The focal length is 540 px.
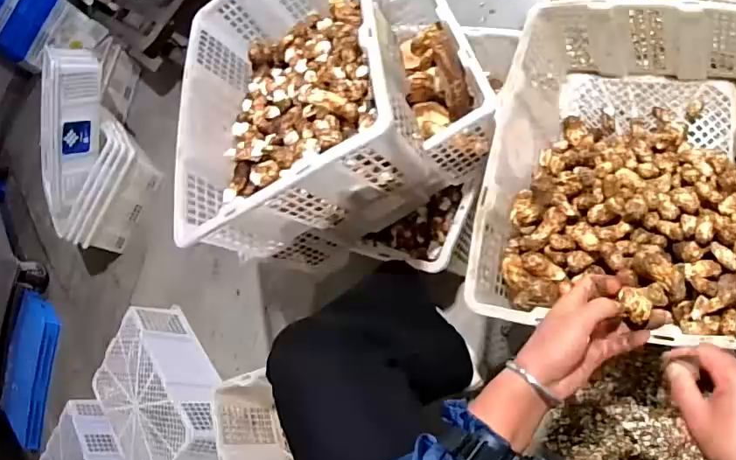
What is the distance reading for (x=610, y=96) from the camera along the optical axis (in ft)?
2.626

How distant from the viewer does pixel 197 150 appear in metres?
0.819

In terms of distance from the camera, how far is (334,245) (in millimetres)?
971

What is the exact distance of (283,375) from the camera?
547 mm

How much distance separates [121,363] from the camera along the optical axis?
1.323 m

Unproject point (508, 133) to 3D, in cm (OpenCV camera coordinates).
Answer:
(19.1, -13.5, 71.7)

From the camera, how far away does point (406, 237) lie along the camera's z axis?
3.116 ft

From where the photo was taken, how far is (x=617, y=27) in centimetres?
72.0

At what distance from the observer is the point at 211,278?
1.445 metres

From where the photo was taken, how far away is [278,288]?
128.5cm
